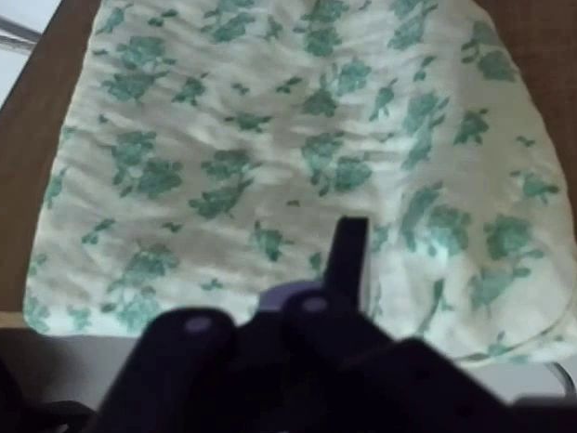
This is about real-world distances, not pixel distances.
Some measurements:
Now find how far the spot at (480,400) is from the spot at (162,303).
12.7 centimeters.

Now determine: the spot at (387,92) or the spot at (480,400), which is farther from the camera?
The spot at (387,92).

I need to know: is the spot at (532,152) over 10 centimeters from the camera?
Yes.

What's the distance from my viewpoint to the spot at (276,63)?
23.9 centimeters.

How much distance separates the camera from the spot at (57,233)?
21.5 centimeters.

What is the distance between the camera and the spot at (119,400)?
10.0 centimeters.

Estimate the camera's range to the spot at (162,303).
19.9 centimeters.

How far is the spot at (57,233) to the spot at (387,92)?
10.7 centimeters.

